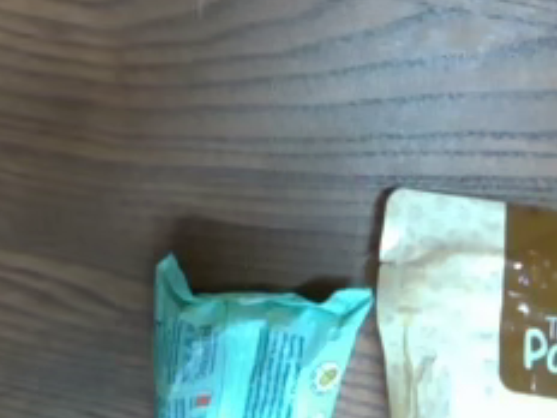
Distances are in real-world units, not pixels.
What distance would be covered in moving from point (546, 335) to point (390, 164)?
8.2cm

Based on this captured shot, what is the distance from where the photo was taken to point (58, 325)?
0.985ft

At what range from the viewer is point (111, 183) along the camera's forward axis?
0.961 feet

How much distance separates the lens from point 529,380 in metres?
0.275

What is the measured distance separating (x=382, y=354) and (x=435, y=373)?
30 mm

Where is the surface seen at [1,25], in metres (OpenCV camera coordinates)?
(-0.103, -0.068, 0.283)

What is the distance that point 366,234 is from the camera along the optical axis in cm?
29.8

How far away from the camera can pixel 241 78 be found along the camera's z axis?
28.8cm

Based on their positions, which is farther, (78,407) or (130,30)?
(78,407)

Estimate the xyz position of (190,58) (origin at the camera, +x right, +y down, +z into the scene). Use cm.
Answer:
(-3.3, -5.6, 28.7)

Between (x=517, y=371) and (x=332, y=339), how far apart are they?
0.065 metres

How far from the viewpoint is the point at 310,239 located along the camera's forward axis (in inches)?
11.74

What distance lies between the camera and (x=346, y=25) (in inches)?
11.28

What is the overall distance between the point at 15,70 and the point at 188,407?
0.450 ft

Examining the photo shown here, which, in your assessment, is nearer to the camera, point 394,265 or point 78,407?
point 394,265

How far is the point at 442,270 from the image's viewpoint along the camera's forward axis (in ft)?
0.923

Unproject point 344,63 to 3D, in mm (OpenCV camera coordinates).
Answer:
(25, -55, 289)

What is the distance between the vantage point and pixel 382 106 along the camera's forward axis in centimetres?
29.1

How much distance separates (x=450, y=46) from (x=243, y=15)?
0.256 ft

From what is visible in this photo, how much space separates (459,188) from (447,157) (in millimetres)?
13
